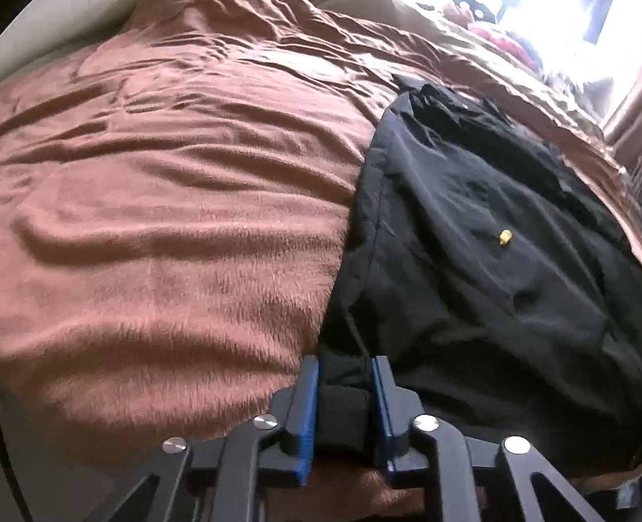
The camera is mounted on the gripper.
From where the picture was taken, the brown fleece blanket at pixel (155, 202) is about 141mm away.
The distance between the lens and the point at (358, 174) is 203mm.
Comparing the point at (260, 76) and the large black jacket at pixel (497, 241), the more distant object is the point at (260, 76).
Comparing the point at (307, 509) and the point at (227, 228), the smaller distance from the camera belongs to the point at (307, 509).
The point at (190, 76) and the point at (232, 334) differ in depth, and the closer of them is the point at (232, 334).
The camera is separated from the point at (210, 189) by 160mm.
